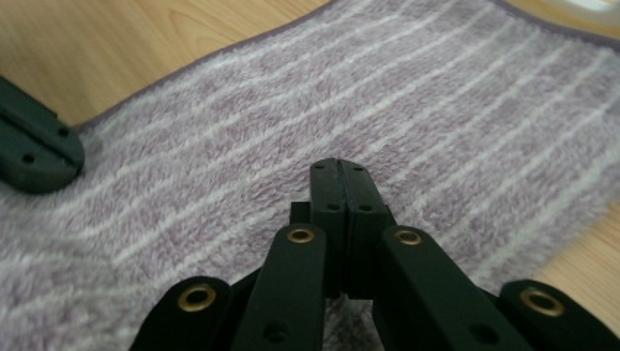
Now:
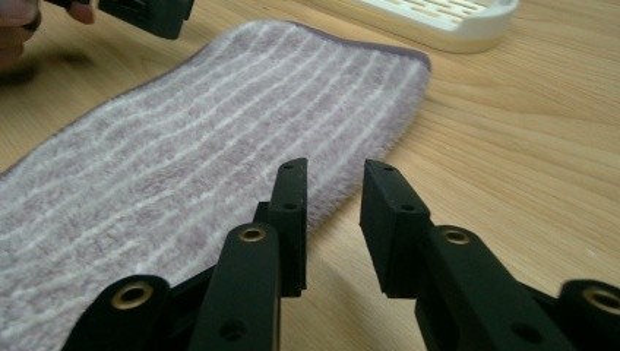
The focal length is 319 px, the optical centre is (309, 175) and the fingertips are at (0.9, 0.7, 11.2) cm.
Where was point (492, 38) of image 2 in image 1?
out of view
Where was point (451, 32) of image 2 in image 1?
[602, 12]
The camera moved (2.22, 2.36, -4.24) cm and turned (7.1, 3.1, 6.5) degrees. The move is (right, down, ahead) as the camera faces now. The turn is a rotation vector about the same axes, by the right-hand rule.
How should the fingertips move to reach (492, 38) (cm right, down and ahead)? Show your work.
Match in image 1: out of view, so can't triangulate
Estimated depth ≈ 21.1 cm
Right of the camera = (x − centre x) × depth ÷ focal length = (492 − 309) × 21.1 ÷ 319 = 12.1 cm
Down from the camera = (y − centre y) × depth ÷ focal length = (38 − 175) × 21.1 ÷ 319 = -9.1 cm
Offset = (right, down, depth) − fingertips = (12.1, -9.1, 21.1) − (0.9, 0.7, 11.2) = (11.2, -9.8, 9.9) cm
Would closing now pinch that exact spot? no
